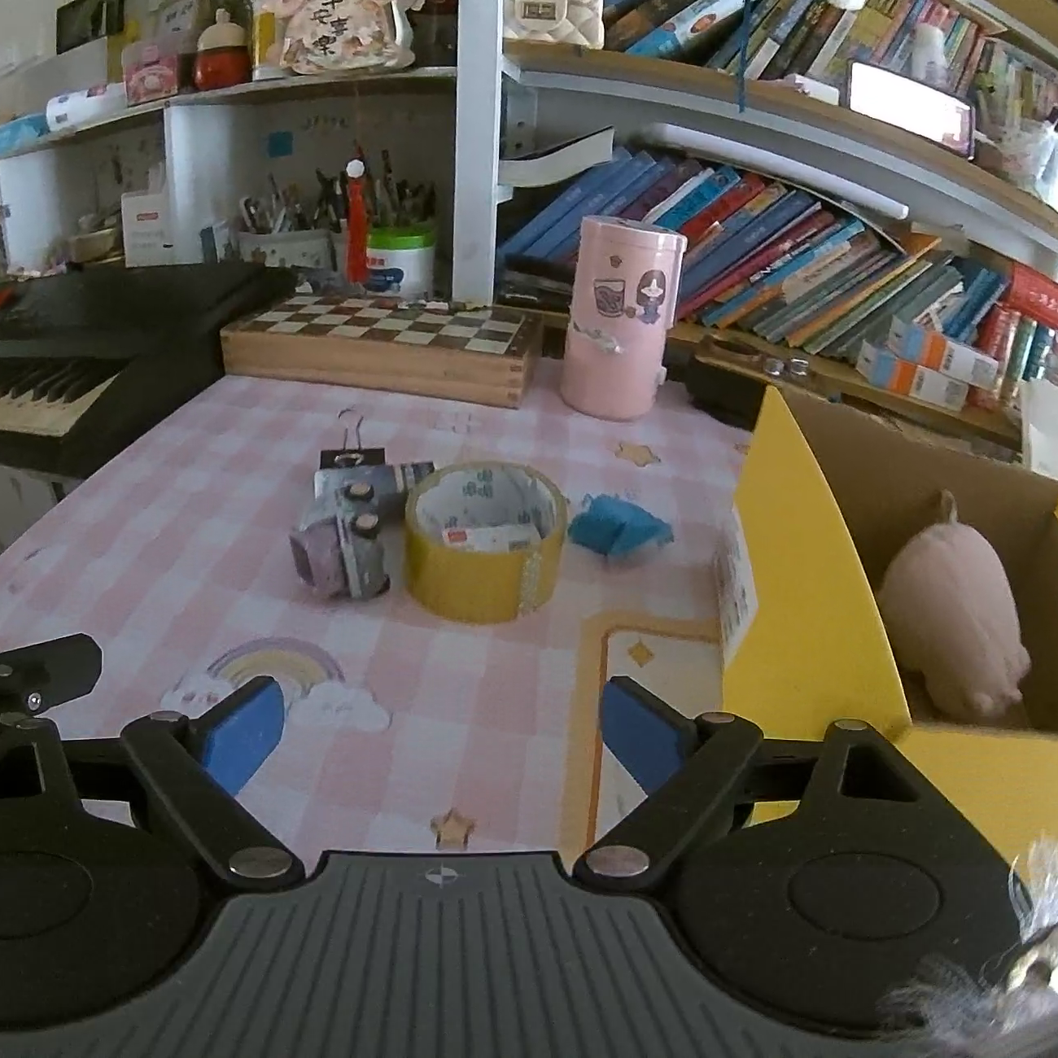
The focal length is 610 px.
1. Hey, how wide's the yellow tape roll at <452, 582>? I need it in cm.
My estimate is 7.7cm.
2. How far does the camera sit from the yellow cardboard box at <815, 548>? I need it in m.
Looks like 0.188m.
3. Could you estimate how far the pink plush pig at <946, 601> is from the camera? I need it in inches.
Depth: 8.9in.
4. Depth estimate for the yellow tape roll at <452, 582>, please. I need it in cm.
Estimated at 29.0cm.
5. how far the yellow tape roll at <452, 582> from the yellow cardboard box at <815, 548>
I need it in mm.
Roughly 165mm.
